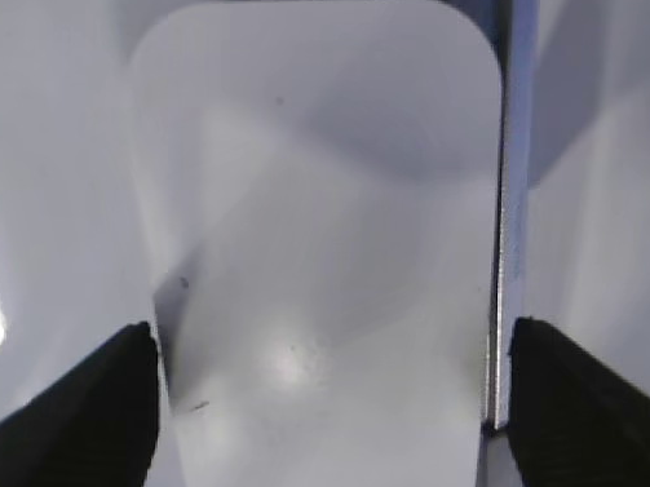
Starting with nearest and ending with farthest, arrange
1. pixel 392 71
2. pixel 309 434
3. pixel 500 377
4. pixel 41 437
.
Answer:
pixel 41 437
pixel 392 71
pixel 309 434
pixel 500 377

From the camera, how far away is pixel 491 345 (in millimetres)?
157

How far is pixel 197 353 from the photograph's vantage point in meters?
0.122

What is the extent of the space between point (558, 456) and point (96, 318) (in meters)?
0.119

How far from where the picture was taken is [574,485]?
9.1cm

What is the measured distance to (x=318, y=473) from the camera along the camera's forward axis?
5.45 inches

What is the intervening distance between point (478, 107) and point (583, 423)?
0.053 m

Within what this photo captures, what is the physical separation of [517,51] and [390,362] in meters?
0.069

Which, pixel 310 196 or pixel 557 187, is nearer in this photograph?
pixel 310 196

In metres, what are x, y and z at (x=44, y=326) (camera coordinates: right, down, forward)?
(-0.073, 0.022, 0.169)

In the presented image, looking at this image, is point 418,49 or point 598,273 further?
point 598,273

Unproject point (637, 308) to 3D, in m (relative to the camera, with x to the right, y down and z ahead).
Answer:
(0.082, 0.017, 0.166)

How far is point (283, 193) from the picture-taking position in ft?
0.361

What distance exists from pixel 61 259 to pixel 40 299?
14 mm

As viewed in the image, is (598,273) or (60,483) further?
(598,273)

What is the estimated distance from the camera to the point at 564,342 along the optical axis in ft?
0.341

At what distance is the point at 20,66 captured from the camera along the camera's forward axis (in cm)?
13.9

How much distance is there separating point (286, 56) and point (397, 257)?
41mm

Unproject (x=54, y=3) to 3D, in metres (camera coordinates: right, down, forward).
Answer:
(-0.056, -0.050, 0.133)

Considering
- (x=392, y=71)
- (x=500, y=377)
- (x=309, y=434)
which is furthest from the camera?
(x=500, y=377)

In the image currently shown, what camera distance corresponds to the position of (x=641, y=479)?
0.071 m

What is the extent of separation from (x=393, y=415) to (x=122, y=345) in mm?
57

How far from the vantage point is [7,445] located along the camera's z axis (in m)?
0.081
